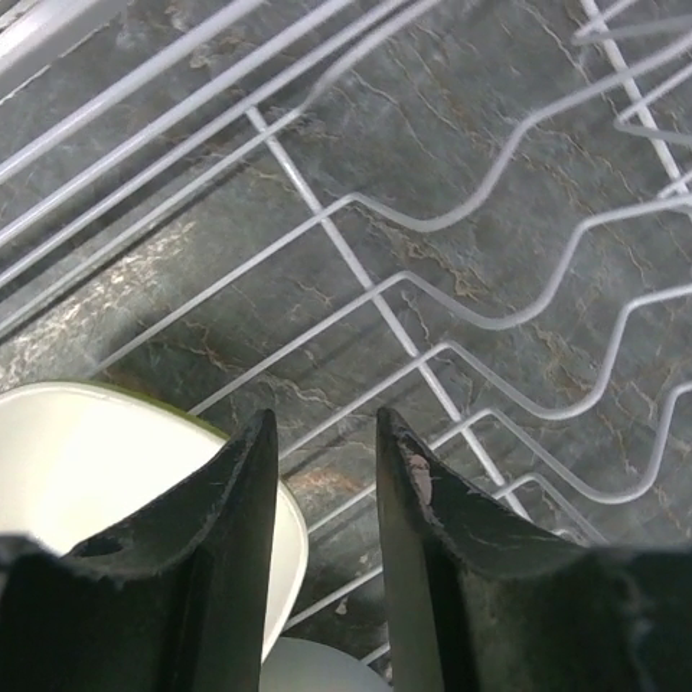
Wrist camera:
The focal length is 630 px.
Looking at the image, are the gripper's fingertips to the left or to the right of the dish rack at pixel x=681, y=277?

left

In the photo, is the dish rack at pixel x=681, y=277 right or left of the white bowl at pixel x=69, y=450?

right

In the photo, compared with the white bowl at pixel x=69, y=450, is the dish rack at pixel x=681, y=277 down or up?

up

